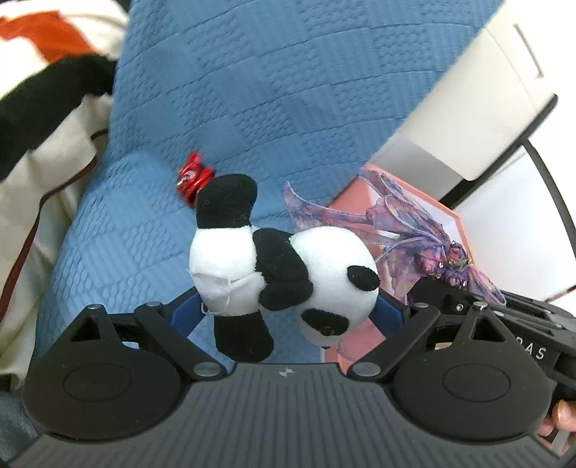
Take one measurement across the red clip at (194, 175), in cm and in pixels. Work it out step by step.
Actual size ~ 5.9 cm
Endpoints: (181, 196), (203, 163)
Apparent size = sqrt((203 - 181)**2 + (196 - 163)**2) = 40 px
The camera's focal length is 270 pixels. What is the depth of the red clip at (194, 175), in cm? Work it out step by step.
Depth = focal length * actual size / apparent size = 270 * 5.9 / 40 = 39.8 cm
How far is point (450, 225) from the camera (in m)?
0.575
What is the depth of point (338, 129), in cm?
34.5
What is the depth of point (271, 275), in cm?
11.7
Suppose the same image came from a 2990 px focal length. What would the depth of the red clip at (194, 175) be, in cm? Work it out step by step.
Depth = focal length * actual size / apparent size = 2990 * 5.9 / 40 = 441.0 cm
